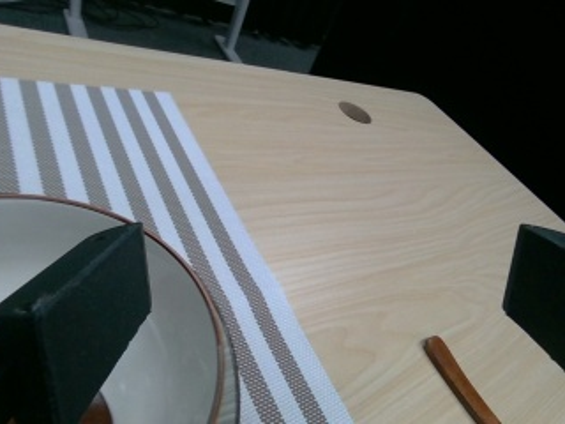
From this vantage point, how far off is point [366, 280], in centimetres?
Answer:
Around 28.9 centimetres
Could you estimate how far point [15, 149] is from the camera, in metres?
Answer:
Around 0.247 metres
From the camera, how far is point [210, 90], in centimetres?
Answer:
Around 39.5 centimetres
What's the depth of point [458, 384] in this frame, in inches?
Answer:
Around 9.7 inches
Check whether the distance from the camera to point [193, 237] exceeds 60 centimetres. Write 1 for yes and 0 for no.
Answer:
0
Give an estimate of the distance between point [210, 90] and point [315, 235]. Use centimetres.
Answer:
Around 19.7 centimetres
